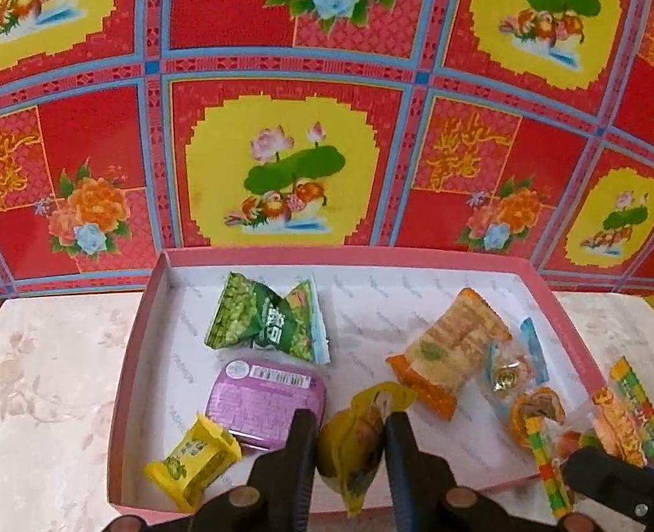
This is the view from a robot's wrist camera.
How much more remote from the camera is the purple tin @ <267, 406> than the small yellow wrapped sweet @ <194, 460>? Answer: 0.029 meters
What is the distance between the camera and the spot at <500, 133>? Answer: 0.230 meters
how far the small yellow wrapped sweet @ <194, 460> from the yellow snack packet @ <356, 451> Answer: 0.096 meters
